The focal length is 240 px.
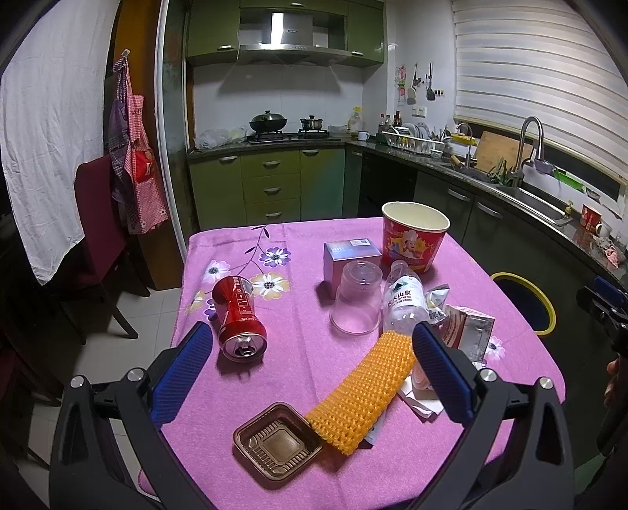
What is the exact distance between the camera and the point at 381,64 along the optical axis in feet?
5.520

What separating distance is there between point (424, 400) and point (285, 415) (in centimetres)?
15.6

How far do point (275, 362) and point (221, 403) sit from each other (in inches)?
3.38

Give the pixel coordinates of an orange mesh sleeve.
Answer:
(365,392)

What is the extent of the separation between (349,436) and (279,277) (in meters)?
0.299

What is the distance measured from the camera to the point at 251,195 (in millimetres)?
1807

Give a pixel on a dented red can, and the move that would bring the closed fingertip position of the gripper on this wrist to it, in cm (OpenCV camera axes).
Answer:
(238, 314), offset (-8.9, 3.4, 14.9)

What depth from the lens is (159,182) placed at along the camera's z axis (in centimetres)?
104.7

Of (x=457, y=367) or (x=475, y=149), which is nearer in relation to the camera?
(x=457, y=367)

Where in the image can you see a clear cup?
(357, 298)

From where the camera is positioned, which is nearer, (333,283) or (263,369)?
(263,369)

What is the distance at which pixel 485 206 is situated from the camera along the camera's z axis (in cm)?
77.7

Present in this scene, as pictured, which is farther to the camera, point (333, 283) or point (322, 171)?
point (322, 171)

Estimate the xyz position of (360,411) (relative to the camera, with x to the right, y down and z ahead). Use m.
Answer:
(0.043, 0.136, 0.180)

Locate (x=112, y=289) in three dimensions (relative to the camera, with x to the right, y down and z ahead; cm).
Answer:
(-149.9, 23.8, 134.6)

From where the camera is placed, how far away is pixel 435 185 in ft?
3.426

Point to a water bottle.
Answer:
[404, 302]

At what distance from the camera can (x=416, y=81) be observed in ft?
4.863

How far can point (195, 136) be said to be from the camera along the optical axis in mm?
1810

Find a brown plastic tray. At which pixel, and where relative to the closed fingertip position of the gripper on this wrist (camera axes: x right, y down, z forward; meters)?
(277, 441), offset (-0.034, 0.151, 0.060)

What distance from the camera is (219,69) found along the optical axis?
5.155 feet

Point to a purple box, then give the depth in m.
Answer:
[351,255], 0.347 m

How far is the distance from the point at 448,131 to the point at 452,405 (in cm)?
184.5
